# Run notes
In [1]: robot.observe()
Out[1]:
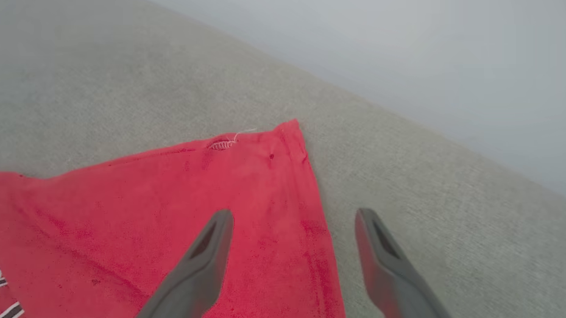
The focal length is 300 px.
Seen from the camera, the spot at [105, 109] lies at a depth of 30.2 centimeters.
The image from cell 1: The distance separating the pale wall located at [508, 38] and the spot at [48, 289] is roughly 45.9 centimeters.
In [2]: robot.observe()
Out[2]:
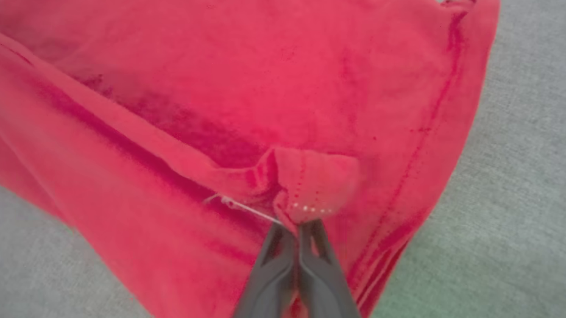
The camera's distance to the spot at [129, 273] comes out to 14.2 centimeters.
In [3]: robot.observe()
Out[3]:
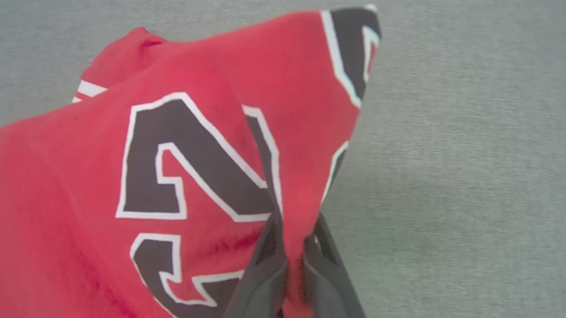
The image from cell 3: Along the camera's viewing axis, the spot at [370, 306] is 19.0 centimeters out.
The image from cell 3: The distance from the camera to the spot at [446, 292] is 19.1 centimeters.
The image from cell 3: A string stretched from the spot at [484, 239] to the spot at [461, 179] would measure 4.3 centimeters.
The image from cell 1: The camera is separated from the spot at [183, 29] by 37.2 centimeters.
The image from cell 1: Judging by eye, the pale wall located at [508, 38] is 31.3 centimeters from the camera.
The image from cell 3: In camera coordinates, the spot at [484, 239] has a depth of 20.0 centimeters.
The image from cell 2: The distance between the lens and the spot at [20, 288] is 17.0 centimeters.
